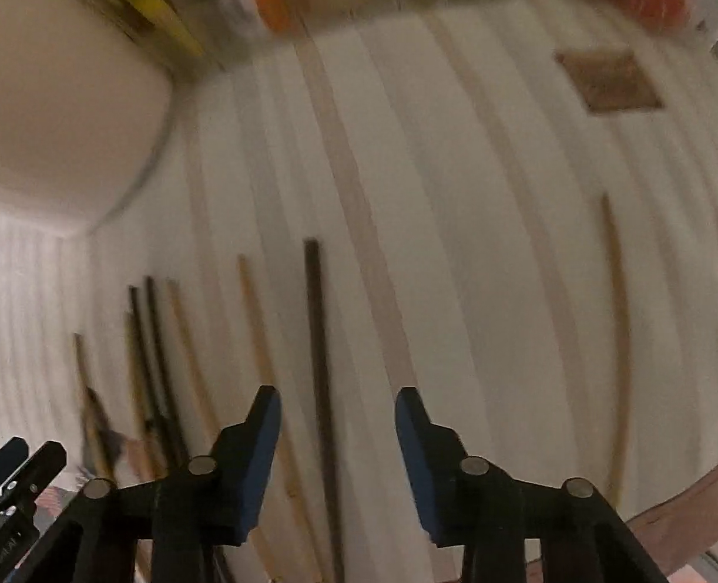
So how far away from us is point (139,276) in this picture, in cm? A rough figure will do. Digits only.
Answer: 21
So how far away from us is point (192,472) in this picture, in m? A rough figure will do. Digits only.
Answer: 0.07
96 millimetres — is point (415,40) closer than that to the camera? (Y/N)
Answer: N
